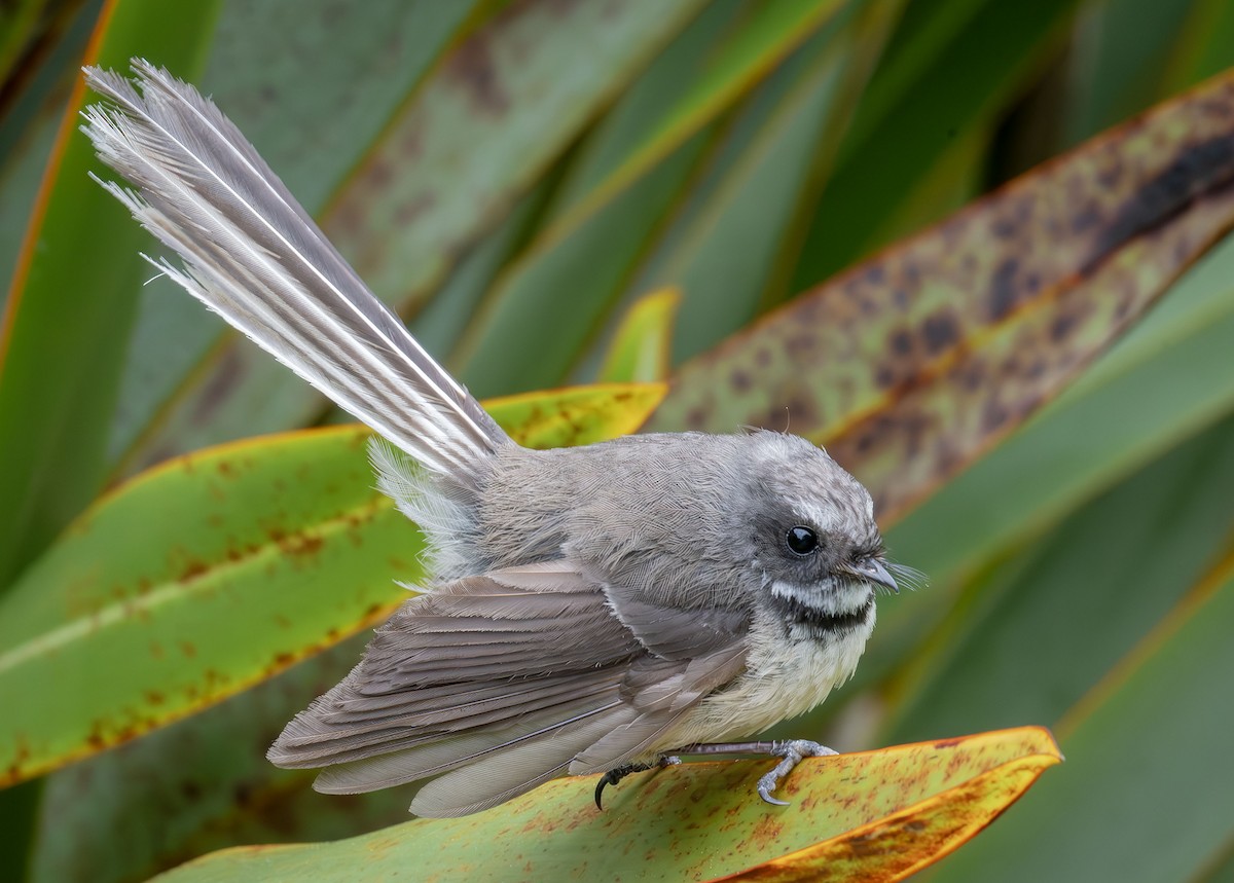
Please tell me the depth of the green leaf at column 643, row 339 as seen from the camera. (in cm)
31.5 centimeters

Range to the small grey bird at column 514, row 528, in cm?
29.4 centimeters

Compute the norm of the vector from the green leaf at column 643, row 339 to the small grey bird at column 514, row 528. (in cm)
4.2 centimeters

